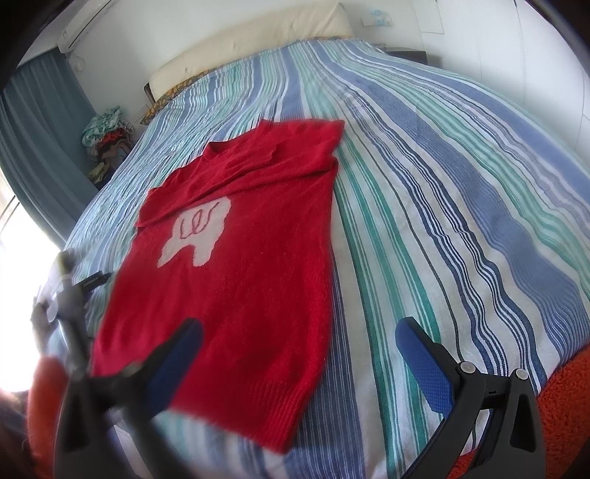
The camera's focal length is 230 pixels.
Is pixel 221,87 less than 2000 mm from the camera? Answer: Yes
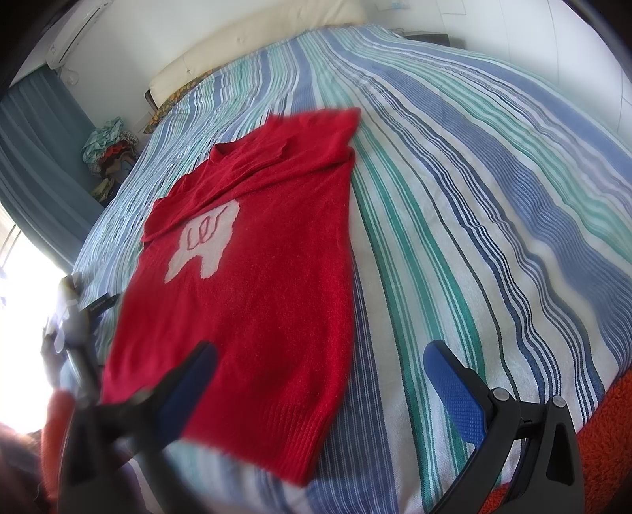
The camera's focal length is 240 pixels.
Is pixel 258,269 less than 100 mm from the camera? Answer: No
